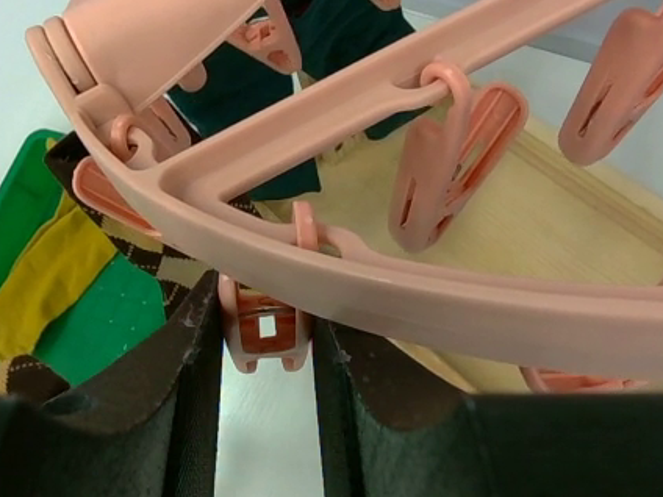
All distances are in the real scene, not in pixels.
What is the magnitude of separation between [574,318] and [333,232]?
43 mm

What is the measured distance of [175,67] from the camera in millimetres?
152

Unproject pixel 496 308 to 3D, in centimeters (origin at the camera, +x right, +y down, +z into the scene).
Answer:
(2.5, 0.9, 9.6)

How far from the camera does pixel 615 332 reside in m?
0.095

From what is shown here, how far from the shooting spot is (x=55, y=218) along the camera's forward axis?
1.972 feet

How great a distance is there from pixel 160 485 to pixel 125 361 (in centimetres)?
3.1

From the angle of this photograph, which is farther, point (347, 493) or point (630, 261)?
point (630, 261)

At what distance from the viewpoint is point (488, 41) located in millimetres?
132

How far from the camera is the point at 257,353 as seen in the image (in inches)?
5.28

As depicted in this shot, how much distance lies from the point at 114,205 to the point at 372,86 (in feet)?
0.216

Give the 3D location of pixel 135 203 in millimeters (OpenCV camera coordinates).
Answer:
(-41, -9, 125)

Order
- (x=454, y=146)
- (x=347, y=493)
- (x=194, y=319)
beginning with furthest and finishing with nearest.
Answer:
1. (x=454, y=146)
2. (x=194, y=319)
3. (x=347, y=493)

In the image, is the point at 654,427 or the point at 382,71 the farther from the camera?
the point at 382,71

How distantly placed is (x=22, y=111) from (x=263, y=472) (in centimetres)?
49.8

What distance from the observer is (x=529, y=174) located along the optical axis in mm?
592

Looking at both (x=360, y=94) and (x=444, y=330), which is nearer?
(x=444, y=330)

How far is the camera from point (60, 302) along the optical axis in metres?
0.596

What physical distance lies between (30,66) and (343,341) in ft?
2.490

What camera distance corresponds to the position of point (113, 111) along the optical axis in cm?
14.7

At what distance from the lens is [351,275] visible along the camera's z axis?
3.97 inches

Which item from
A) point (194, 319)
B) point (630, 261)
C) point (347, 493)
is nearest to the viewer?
point (347, 493)

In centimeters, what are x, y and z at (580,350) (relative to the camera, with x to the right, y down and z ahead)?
(3.8, 1.5, 9.8)

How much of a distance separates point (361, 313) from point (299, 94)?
0.047 metres
